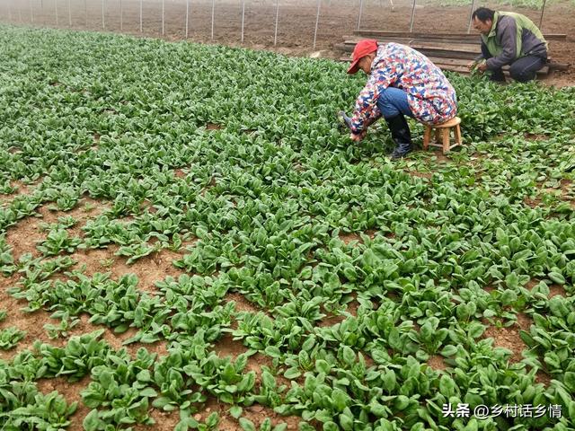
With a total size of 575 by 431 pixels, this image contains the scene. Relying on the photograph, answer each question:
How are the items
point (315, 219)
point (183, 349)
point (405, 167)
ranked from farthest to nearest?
point (405, 167)
point (315, 219)
point (183, 349)

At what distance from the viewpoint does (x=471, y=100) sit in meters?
8.80

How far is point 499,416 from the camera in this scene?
3012 mm

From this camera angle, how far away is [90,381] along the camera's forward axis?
352cm

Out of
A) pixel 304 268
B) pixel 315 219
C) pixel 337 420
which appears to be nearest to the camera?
pixel 337 420

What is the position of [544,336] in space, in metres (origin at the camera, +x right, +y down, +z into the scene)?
(1.89, 0.89, 3.52)

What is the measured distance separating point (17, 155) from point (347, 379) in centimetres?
649

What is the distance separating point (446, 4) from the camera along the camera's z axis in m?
26.3

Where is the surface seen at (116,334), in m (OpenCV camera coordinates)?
(-1.41, 0.98, 3.94)

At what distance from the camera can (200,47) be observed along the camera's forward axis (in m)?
15.1

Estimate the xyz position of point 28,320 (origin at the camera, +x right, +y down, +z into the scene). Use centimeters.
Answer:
(-225, 91, 415)

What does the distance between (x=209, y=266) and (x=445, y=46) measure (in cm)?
1081

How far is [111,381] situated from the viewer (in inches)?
132

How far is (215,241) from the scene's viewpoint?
5016 millimetres

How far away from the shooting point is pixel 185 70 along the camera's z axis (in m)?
12.1

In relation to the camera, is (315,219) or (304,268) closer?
(304,268)

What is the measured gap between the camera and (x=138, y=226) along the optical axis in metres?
5.45

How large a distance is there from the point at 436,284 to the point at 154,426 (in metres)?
2.59

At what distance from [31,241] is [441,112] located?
5355 millimetres

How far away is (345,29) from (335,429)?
706 inches

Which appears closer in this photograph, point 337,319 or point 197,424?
point 197,424

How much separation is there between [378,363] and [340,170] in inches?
140

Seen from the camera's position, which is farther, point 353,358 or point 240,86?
point 240,86
